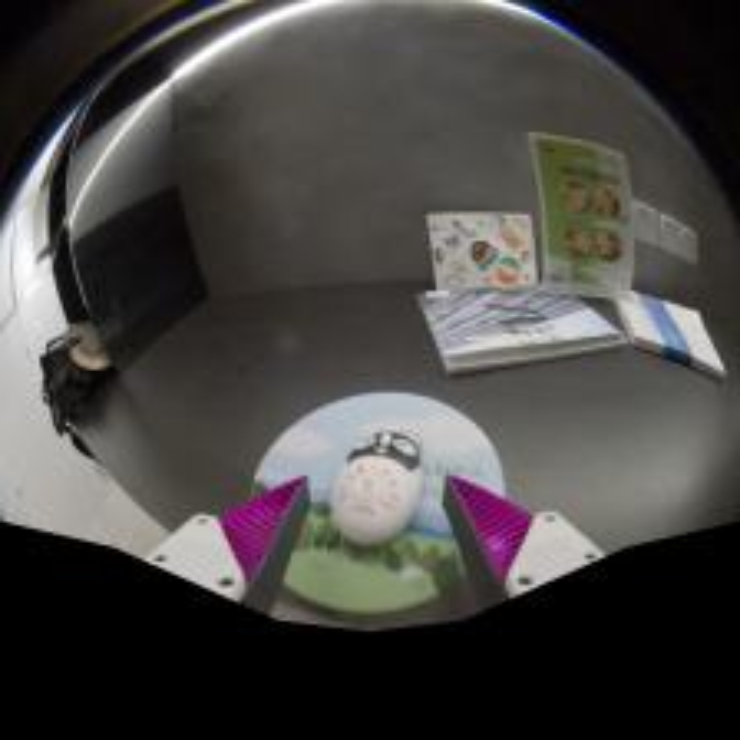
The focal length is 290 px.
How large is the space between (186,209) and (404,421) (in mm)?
889

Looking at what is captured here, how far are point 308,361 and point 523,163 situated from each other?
0.546 meters

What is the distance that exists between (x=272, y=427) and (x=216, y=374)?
194 mm

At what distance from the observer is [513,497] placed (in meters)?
0.194

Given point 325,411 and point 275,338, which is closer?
point 325,411

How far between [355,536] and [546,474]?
0.165 metres

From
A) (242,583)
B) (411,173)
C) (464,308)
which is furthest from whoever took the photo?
(411,173)

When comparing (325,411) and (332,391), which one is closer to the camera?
(325,411)

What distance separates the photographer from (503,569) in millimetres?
68

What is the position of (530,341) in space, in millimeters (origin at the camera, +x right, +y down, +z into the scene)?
(208, -36, 336)

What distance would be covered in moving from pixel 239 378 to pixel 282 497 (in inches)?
12.62

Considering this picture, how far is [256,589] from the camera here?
6.4 cm

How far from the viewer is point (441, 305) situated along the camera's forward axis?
45.8 centimetres

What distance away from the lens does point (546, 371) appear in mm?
307

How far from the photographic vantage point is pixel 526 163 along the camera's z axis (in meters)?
0.383

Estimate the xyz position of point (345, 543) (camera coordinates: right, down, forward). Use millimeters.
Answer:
(-19, 129, 186)

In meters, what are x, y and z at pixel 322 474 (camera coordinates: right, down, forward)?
(-0.043, 0.093, 0.244)

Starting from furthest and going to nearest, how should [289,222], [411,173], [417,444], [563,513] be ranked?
1. [289,222]
2. [411,173]
3. [417,444]
4. [563,513]

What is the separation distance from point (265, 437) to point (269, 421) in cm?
2.6

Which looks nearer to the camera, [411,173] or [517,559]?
[517,559]

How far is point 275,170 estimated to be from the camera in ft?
1.740

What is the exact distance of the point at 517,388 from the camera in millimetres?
296

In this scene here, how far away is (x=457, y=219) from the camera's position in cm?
47.4
